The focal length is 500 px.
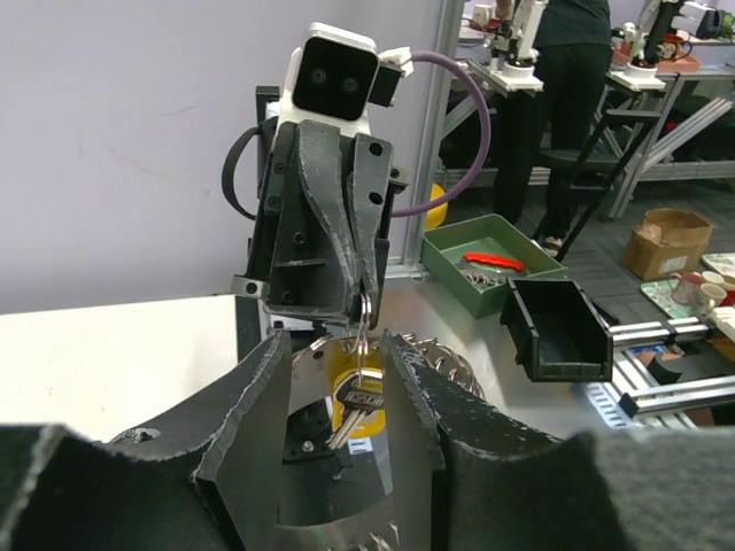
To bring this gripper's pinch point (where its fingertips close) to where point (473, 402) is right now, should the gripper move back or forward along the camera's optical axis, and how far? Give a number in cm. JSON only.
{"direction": "back", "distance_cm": 5.6}

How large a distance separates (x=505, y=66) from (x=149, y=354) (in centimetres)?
170.3

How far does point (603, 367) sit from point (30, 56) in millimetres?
880

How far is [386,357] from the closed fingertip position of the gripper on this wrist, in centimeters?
2.4

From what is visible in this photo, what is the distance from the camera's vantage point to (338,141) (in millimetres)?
252

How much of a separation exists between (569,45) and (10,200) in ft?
6.068

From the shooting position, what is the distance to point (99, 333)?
2.469 feet

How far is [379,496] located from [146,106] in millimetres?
605

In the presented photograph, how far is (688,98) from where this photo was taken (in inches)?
111.19

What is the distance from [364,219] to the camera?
0.722 ft

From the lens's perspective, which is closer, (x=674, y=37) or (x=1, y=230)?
(x=1, y=230)

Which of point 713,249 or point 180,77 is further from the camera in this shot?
point 713,249

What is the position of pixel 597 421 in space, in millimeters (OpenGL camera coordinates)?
(322, -205, -708)

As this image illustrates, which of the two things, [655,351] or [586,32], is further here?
[586,32]

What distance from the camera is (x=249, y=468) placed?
7.9 cm

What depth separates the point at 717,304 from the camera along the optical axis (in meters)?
2.181

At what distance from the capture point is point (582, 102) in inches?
78.17

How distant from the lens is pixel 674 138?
106.94 inches

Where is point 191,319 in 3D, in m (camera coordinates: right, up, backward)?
(-0.287, -0.072, -0.796)

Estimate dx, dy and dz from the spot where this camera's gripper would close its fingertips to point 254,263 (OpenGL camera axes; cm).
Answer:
(-5.1, 2.6, -11.2)

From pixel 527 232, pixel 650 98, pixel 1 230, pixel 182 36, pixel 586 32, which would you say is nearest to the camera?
pixel 182 36

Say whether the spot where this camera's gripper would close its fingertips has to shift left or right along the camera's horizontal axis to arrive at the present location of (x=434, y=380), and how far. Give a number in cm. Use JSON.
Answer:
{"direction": "right", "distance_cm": 2.2}

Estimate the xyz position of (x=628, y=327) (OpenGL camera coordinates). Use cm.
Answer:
(42.7, -8.6, -83.2)

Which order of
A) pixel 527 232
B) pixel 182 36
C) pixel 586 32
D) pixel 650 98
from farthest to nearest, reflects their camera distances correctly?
pixel 527 232 > pixel 650 98 > pixel 586 32 > pixel 182 36

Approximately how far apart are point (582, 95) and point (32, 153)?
191.0 centimetres

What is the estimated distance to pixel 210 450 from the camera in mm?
63

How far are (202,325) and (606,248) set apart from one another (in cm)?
232.1
